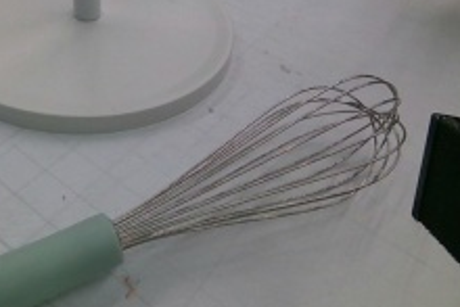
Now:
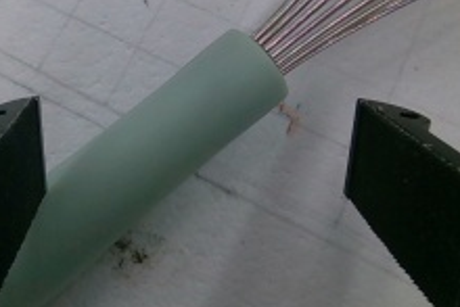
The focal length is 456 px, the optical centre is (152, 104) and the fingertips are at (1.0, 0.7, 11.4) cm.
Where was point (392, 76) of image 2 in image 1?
[203, 276]
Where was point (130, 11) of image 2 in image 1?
[52, 200]
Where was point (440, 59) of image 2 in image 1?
[235, 273]
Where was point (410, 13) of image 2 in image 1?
[222, 240]
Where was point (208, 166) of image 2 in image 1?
[64, 303]
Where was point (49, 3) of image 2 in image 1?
[5, 183]
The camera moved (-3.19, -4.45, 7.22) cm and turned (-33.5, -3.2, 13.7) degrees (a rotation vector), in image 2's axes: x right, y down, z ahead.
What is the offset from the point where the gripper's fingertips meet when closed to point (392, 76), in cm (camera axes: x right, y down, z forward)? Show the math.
Match in image 1: (203, 276)
Lens distortion: small
With the camera's turn undone = (203, 276) rotated by (33.5, 3.2, -13.7) degrees = (234, -17)
Parallax in x = 234 − 392 = -158 px
Pixels from centre = 234 − 152 = 82 px
Depth = (focal length × move right − pixels from centre × move ahead) ÷ parallax = (456 × (-3.19) − 82 × 7.22) ÷ (-158) = (-1454.64 − 592.04) ÷ (-158) = -2046.68 ÷ (-158) = 13.0 cm
Right of the camera = (x − centre x) × depth ÷ focal length = (392 − 152) × 13.0 ÷ 456 = 6.8 cm
Down from the camera = (y − centre y) × depth ÷ focal length = (76 − 104) × 13.0 ÷ 456 = -0.8 cm
Offset = (right, down, depth) − fingertips = (6.8, -0.8, 13.0) − (1.0, 0.7, 11.4) = (5.8, -1.5, 1.6) cm
Would closing now pinch that exact spot? no
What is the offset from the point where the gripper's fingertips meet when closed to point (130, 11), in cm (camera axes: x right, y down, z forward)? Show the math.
Match in image 1: (52, 200)
Lens distortion: small
With the camera's turn undone = (52, 200) rotated by (33.5, 3.2, -13.7) degrees = (69, -54)
Parallax in y = -54 − 11 = -65 px
Pixels from centre = -54 − 104 = -158 px
Depth = (focal length × move down − pixels from centre × move ahead) ÷ parallax = (456 × (-4.45) − (-158) × 7.22) ÷ (-65) = (-2029.2 − (-1140.76)) ÷ (-65) = -888.44 ÷ (-65) = 13.7 cm
Right of the camera = (x − centre x) × depth ÷ focal length = (130 − 152) × 13.7 ÷ 456 = -0.7 cm
Down from the camera = (y − centre y) × depth ÷ focal length = (11 − 104) × 13.7 ÷ 456 = -2.8 cm
Offset = (right, down, depth) − fingertips = (-0.7, -2.8, 13.7) − (1.0, 0.7, 11.4) = (-1.7, -3.5, 2.3) cm
Would closing now pinch that exact spot? no
